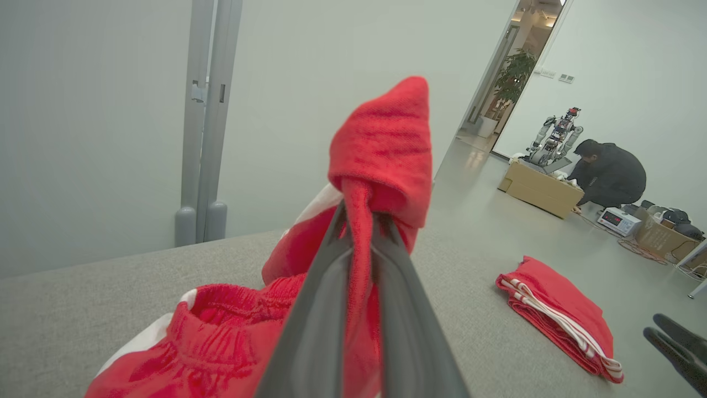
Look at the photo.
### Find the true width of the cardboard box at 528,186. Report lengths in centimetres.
27.5 centimetres wide.

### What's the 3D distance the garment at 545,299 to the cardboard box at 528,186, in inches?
About 91.1 inches.

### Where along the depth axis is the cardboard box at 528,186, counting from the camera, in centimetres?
Roughly 232.0 centimetres from the viewpoint.

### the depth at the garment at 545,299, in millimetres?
The depth is 382 millimetres.

